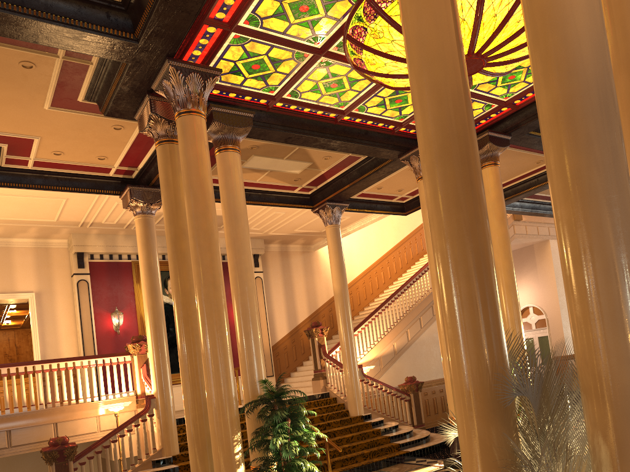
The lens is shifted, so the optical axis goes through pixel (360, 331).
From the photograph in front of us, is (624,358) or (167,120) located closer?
(624,358)

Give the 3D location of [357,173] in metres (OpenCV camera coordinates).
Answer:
(-0.05, -3.32, 11.21)

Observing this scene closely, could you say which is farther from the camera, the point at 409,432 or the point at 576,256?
the point at 409,432

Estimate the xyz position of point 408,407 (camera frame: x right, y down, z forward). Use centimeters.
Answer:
(129, 188, 1322)

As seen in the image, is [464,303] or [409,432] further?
[409,432]

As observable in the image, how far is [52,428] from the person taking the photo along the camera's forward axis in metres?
9.78

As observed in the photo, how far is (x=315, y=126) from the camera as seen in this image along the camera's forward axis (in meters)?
8.75

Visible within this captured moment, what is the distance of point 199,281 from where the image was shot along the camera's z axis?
6250 millimetres

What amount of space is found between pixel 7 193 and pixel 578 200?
37.1 ft

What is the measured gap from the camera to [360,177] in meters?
11.2

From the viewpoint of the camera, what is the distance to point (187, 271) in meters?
6.95

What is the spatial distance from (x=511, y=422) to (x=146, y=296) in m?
8.35

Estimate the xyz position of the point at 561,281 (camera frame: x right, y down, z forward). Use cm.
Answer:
(765, -186, 2011)

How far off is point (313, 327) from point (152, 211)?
486 cm

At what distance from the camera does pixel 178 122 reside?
252 inches

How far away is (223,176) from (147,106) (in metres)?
1.26

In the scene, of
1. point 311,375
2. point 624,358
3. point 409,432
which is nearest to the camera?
point 624,358

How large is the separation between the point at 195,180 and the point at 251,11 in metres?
1.96

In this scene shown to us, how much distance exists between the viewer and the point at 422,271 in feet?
51.8

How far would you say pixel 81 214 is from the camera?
1207 centimetres

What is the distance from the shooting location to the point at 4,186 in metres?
9.03

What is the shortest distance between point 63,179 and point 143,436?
5.01 metres

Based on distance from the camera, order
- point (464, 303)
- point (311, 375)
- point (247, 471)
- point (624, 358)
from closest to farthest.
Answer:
point (624, 358) → point (464, 303) → point (247, 471) → point (311, 375)
